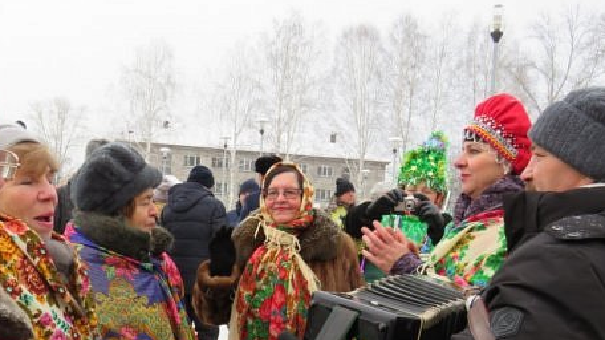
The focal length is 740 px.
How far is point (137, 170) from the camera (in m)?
2.206
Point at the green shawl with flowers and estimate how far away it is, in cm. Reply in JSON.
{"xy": [262, 327], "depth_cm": 242.1}
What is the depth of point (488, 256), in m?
1.872
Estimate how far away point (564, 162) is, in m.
1.443
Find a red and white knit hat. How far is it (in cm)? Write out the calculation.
Position in the image: (502, 129)
Edges: (482, 101), (526, 164)
Span in the image = sqrt((526 - 482)^2 + (164 - 101)^2) = 77 px
Real span ≈ 20.9 cm
Depth = focal length * real span / span in the image = 740 * 20.9 / 77 = 200.9 cm
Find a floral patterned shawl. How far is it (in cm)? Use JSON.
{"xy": [158, 339], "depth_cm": 211.8}
